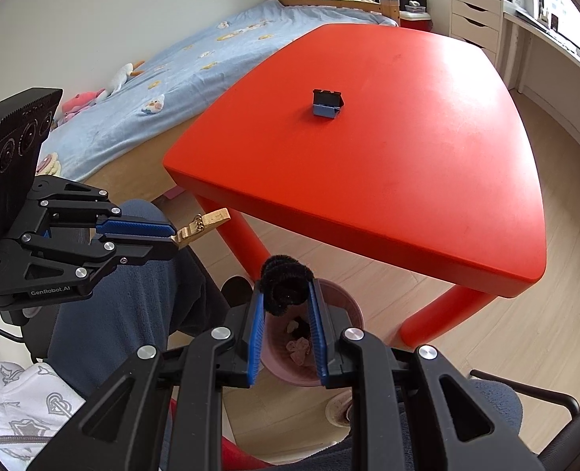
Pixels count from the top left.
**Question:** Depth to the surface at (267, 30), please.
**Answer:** 0.863 m

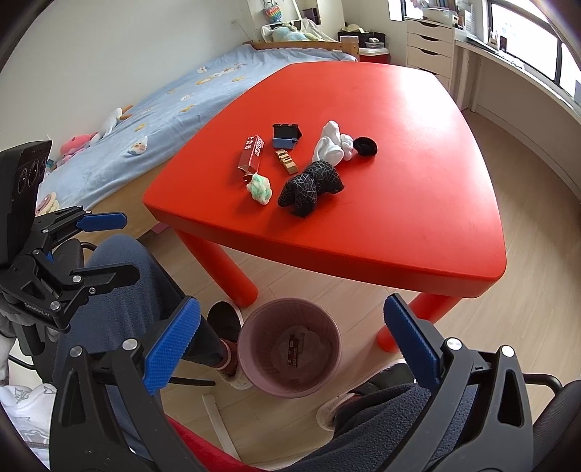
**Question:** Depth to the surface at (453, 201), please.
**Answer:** 0.200 m

